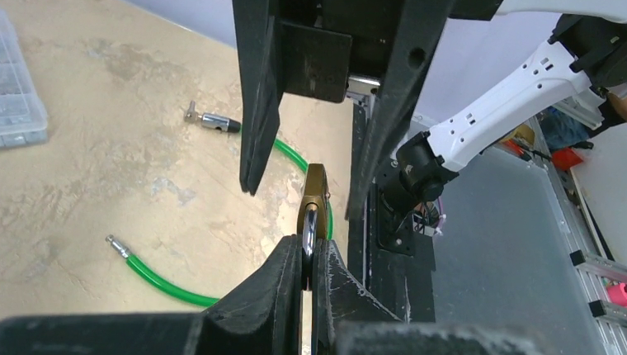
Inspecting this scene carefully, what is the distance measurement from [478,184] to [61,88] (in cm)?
77.2

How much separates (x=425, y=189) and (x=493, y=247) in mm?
259

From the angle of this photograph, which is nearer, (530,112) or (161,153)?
(530,112)

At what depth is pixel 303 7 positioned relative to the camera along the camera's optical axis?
18.1cm

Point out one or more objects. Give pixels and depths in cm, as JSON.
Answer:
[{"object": "brass padlock", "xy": [314, 188], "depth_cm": 15.1}]

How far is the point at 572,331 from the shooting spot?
0.628 m

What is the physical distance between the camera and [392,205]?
602 millimetres

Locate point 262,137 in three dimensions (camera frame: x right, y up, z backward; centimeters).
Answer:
(-2.5, 2.0, -17.8)

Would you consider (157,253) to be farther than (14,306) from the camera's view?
Yes

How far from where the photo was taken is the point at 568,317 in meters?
0.646

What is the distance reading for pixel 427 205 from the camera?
63.6 cm

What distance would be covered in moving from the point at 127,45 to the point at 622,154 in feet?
10.073

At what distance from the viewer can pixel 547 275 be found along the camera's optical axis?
2.267 ft

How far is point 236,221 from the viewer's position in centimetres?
49.4

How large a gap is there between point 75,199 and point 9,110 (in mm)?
123

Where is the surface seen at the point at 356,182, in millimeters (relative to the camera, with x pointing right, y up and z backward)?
(21, -2, -174)

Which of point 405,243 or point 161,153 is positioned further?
point 405,243

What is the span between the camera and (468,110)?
0.473 meters
